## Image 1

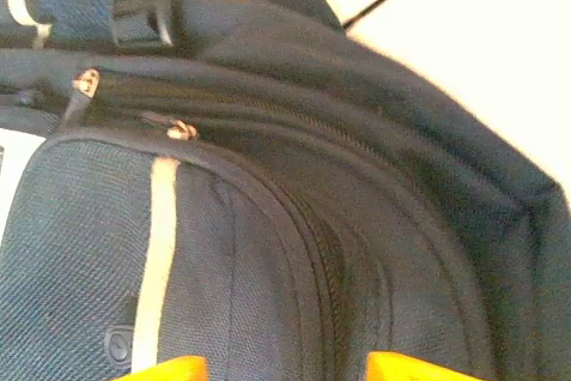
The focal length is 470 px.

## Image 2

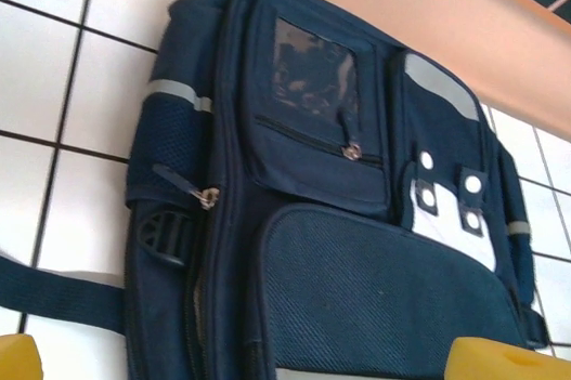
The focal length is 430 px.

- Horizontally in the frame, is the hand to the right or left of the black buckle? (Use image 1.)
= right
